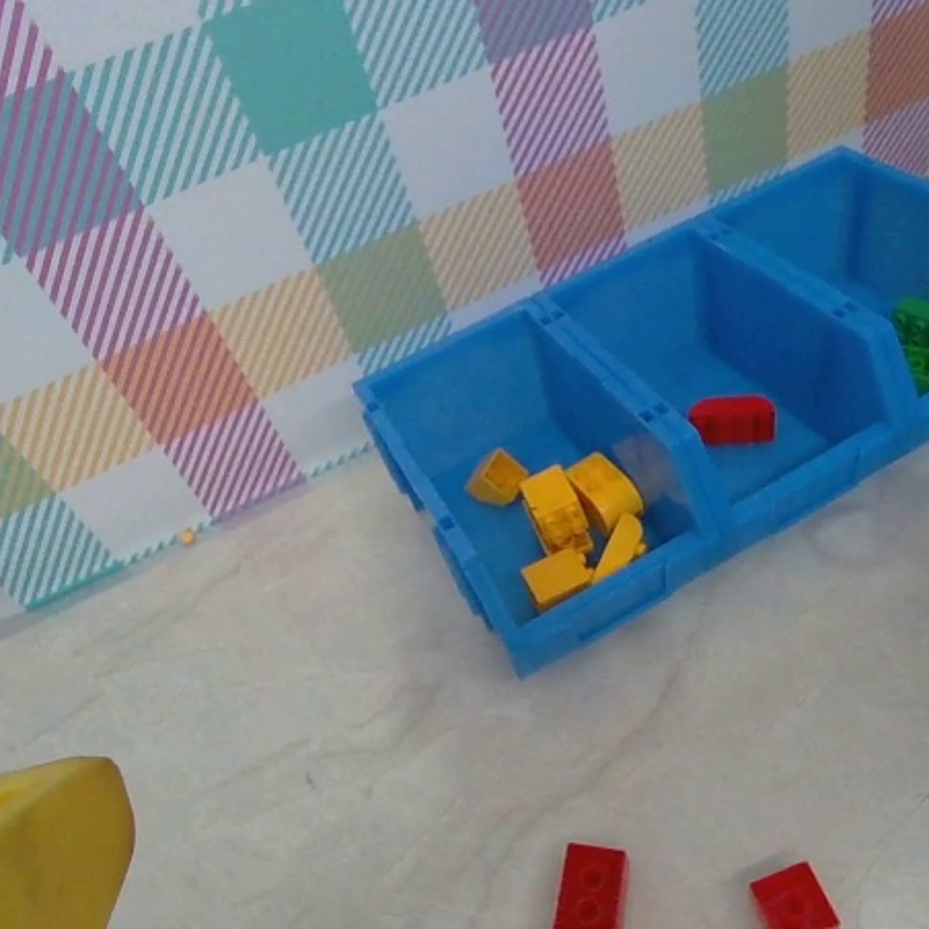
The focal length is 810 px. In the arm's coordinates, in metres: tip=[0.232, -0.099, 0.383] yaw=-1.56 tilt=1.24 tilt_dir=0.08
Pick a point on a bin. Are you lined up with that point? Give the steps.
Bin: at (570, 623)
Going straight down, the gripper lands: below the image
Error right in the image ~ -0.036 m
Error up in the image ~ 0.246 m
Image right, in the arm's axes = (cos(yaw), sin(yaw)) = (cos(-1.56), sin(-1.56)) = (0.011, -1.000)
Image up, in the arm's axes = (-sin(yaw), cos(yaw)) = (1.000, 0.011)
Move = error right * image right + error up * image up = -0.036 * (0.011, -1.000) + 0.246 * (1.000, 0.011) = (0.246, 0.039) m
Target = tip + move = (0.232, -0.099) + (0.246, 0.039) = (0.478, -0.060) m
Length of the move = sqrt(0.246**2 + 0.039**2) = 0.249 m
Lined up (within 0.02 m)? 0.249 >= 0.02, so no
